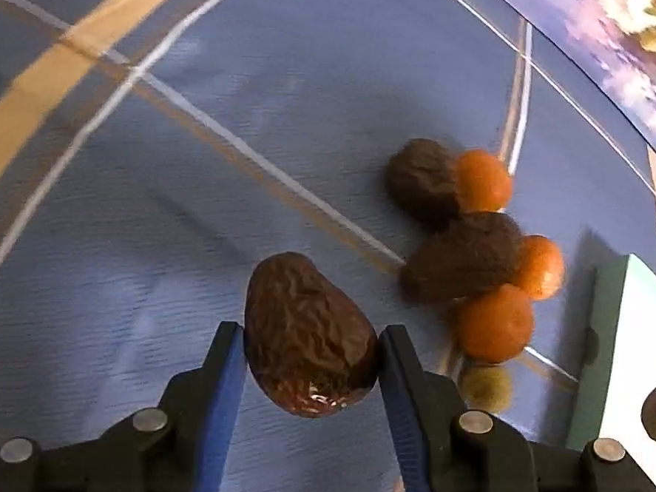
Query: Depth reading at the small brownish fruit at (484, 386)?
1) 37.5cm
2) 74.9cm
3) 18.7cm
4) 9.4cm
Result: 3
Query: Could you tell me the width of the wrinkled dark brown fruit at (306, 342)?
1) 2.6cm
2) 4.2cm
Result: 2
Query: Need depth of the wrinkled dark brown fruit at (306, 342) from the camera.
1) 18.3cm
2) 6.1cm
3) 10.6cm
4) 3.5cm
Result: 3
